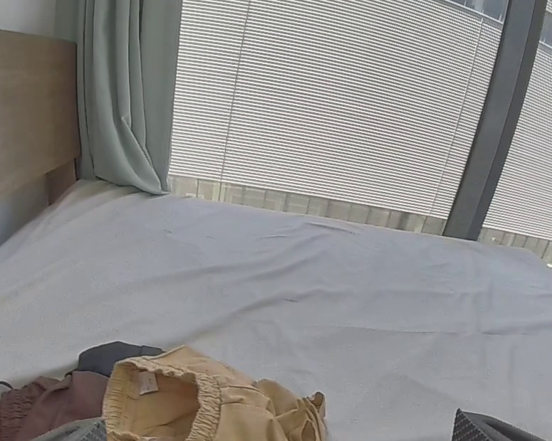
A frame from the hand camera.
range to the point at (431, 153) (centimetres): 149.4
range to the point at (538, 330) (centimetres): 85.5
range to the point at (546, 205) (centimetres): 152.5
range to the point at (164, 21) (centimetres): 105.0
